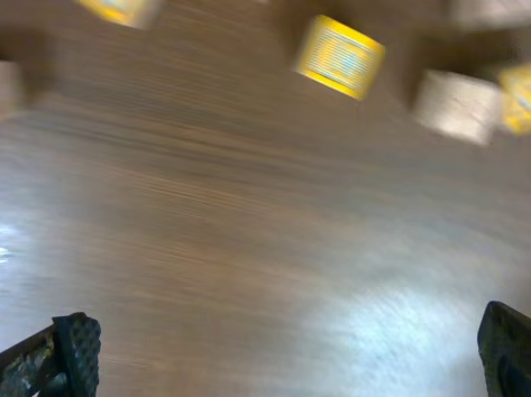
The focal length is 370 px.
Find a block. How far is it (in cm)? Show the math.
Location: (340, 55)
Edges: (326, 84), (353, 30)
Size in pixels = √((353 - 326)² + (84 - 30)²) = 60 px
Physical size ≈ 2.9 cm
Depth = focal length × physical size / size in pixels = 370 × 2.9 / 60 = 17.9 cm
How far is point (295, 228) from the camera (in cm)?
25.7
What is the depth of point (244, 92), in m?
0.221
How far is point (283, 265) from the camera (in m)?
0.267
